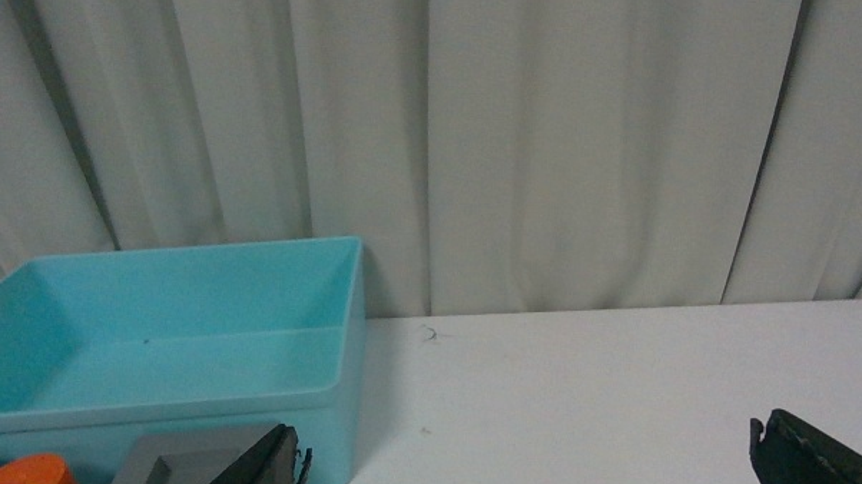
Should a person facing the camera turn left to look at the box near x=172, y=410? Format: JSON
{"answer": "no"}
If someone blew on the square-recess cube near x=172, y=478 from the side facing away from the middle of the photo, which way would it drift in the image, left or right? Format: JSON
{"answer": "right"}
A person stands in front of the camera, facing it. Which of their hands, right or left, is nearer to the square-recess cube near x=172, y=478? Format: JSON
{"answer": "right"}
